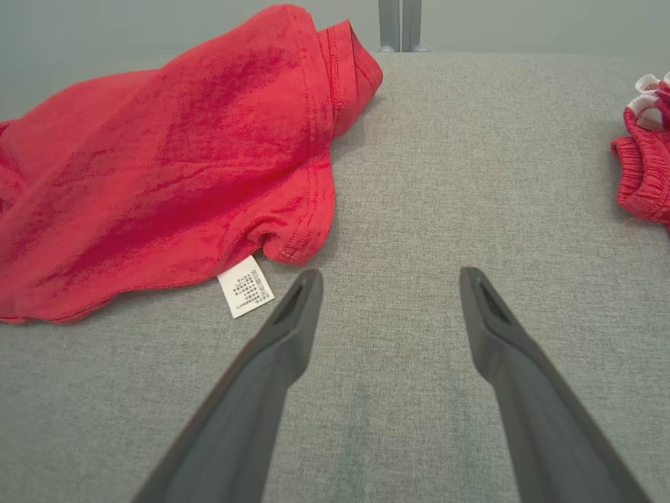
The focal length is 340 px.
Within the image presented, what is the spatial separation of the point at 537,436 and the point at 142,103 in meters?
0.24

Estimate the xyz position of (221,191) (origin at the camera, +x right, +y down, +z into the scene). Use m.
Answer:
(-0.072, -0.038, 0.232)

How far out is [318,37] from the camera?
0.833 feet

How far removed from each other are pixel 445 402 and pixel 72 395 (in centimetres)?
20.6

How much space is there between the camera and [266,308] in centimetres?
20.9

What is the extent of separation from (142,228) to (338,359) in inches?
5.61

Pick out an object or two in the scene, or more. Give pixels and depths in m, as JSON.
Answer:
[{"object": "care label", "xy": [246, 286], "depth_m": 0.216}]

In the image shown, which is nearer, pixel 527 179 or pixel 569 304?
pixel 569 304

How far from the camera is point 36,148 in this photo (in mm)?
222

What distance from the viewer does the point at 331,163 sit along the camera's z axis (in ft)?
0.87

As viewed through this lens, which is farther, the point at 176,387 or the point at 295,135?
the point at 295,135

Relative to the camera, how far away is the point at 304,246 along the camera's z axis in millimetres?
200

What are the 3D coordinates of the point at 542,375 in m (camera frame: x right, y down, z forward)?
(0.042, 0.026, 0.066)

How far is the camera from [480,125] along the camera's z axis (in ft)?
0.89

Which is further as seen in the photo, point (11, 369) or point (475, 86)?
point (475, 86)

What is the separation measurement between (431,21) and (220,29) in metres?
0.40

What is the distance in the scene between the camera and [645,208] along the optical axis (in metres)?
0.19

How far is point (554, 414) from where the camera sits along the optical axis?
5.9 cm
